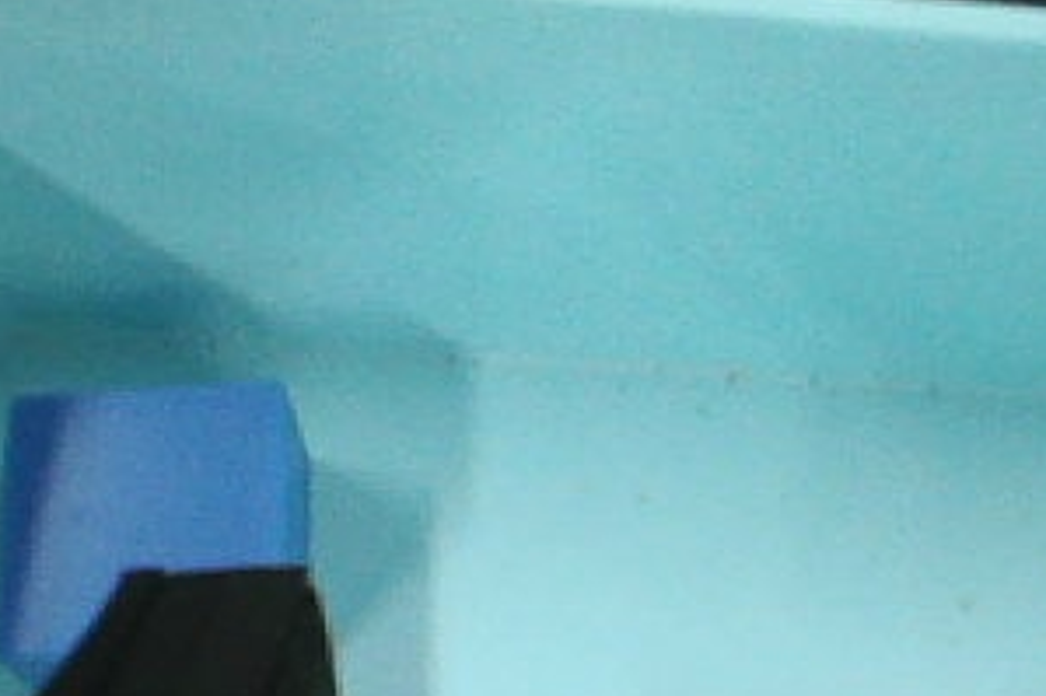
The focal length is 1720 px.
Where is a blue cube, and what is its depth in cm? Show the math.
Location: (162, 477)
Opposite edges: (1, 539), (305, 521)
Size in pixels = √((305 - 1)² + (539 - 521)²) = 305 px
Actual size ≈ 3.8 cm
Distance from the camera = focal length × actual size / size in pixels = 1720 × 3.8 / 305 = 21.4 cm
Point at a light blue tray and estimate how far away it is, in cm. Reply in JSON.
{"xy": [760, 354], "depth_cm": 27.6}
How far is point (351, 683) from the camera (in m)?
0.254
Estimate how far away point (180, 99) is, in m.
0.215
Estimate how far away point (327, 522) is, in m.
0.264
